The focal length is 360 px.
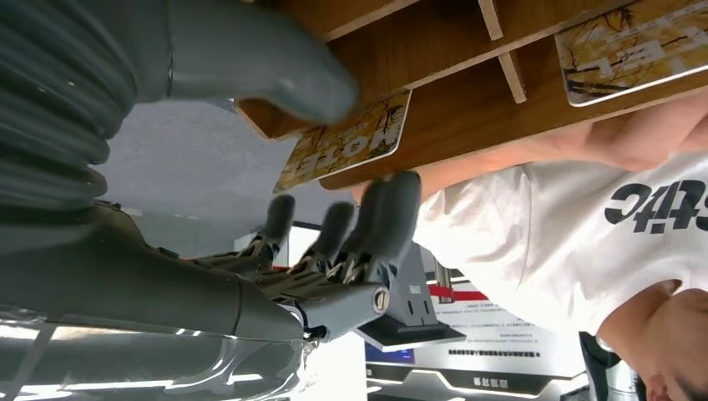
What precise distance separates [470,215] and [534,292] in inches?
6.48

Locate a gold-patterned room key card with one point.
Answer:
(342, 142)

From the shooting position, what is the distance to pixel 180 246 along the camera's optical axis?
11.854 feet

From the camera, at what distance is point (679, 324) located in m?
0.492

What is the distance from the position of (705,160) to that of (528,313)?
1.142 feet

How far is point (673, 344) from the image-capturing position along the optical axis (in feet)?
1.598

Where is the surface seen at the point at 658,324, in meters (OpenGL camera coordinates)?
(0.441, -0.172, -0.513)

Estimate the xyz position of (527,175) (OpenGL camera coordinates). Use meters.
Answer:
(0.276, 0.048, -0.567)

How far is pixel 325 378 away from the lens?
3371 millimetres

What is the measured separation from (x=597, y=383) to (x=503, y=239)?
4.684ft

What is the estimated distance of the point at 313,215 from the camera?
11.371ft

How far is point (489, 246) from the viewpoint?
566 millimetres

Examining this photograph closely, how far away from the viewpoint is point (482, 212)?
54.8 centimetres

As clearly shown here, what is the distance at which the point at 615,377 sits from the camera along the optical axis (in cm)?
139.5
